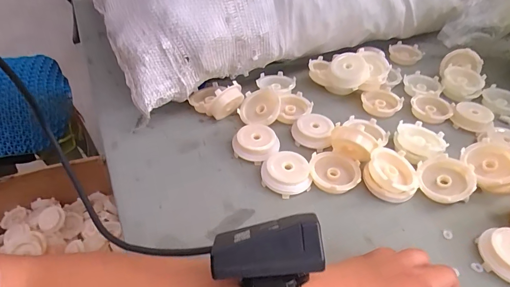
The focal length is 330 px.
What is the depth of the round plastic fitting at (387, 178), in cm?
37.4
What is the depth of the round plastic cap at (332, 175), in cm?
38.6
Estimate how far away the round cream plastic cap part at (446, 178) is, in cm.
37.5
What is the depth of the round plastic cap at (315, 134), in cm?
43.3
